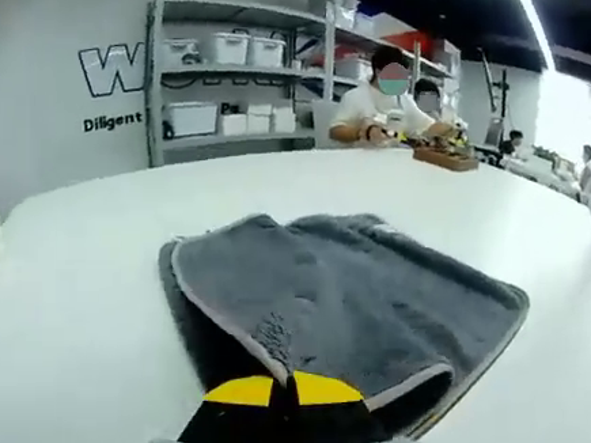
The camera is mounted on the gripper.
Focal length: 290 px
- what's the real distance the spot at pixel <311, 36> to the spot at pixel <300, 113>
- 40 inches.
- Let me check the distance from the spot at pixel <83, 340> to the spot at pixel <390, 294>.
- 13 inches.
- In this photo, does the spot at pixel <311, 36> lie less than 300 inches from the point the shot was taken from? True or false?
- True.
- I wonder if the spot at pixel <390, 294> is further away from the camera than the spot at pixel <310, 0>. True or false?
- False.
